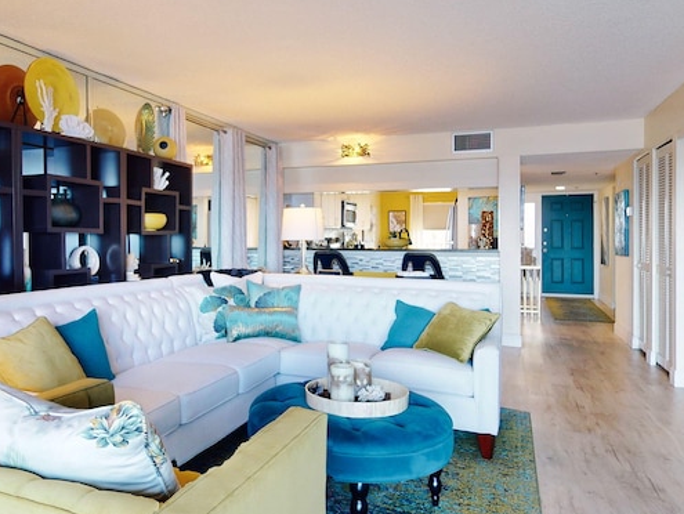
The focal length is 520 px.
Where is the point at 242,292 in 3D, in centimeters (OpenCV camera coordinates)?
(-75, 27, 391)

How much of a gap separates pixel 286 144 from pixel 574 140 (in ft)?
11.7

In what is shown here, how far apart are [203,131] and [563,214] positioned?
25.9 ft

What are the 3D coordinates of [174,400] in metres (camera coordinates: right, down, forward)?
(-0.79, 0.68, 2.44)

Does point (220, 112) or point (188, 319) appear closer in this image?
point (188, 319)

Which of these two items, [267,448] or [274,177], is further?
[274,177]

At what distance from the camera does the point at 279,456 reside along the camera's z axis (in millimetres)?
1153

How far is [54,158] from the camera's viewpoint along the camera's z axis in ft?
12.0

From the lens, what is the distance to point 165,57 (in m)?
3.70

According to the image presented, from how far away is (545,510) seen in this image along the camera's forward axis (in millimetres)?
2341

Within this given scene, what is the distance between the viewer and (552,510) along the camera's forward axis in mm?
2346

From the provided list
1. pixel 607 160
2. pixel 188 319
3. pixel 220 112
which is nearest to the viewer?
pixel 188 319

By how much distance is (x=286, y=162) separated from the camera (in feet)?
23.4

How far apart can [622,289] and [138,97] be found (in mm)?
5939

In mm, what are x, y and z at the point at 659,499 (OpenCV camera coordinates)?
(1478, 1129, 2460)

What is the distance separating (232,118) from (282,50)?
7.01 feet

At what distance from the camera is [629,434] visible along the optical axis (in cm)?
329

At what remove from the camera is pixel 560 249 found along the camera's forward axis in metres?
10.8

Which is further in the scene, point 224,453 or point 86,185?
point 86,185

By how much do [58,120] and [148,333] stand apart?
1567mm

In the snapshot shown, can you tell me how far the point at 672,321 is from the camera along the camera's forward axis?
4.61 m

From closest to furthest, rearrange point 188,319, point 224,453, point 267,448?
point 267,448, point 224,453, point 188,319

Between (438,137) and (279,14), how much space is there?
3819mm
